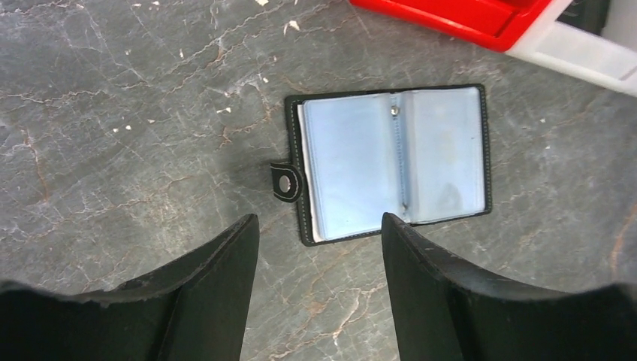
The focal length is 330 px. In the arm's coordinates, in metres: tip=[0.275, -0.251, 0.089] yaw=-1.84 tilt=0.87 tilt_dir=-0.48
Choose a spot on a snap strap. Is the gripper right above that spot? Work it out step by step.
Snap strap: pixel (285, 180)
Going straight down, the gripper lands at: (294, 204)
Gap right in the picture: about -0.011 m
Gap up in the picture: about 0.018 m
Picture right, in the arm's axes = (cos(yaw), sin(yaw)) = (cos(-1.84), sin(-1.84)) = (-0.266, -0.964)
Picture up, in the arm's axes = (-sin(yaw), cos(yaw)) = (0.964, -0.266)
Move = gap right * picture right + gap up * picture up = -0.011 * (-0.266, -0.964) + 0.018 * (0.964, -0.266) = (0.020, 0.006) m
New position = tip + move = (0.275, -0.251) + (0.020, 0.006) = (0.295, -0.245) m
Length of the move = sqrt(0.020^2 + 0.006^2) = 0.021 m
Lined up (within 0.02 m)? 0.021 >= 0.02, so no
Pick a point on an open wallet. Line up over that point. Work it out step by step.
Open wallet: pixel (390, 162)
Going straight down, the gripper lands at: (294, 204)
Gap right in the picture: about 0.068 m
Gap up in the picture: about 0.029 m
Picture right, in the arm's axes = (cos(yaw), sin(yaw)) = (cos(-1.84), sin(-1.84)) = (-0.266, -0.964)
Picture up, in the arm's axes = (-sin(yaw), cos(yaw)) = (0.964, -0.266)
Move = gap right * picture right + gap up * picture up = 0.068 * (-0.266, -0.964) + 0.029 * (0.964, -0.266) = (0.010, -0.073) m
New position = tip + move = (0.275, -0.251) + (0.010, -0.073) = (0.285, -0.324) m
Length of the move = sqrt(0.010^2 + (-0.073)^2) = 0.074 m
Lined up already (within 0.02 m)? 0.074 >= 0.02, so no
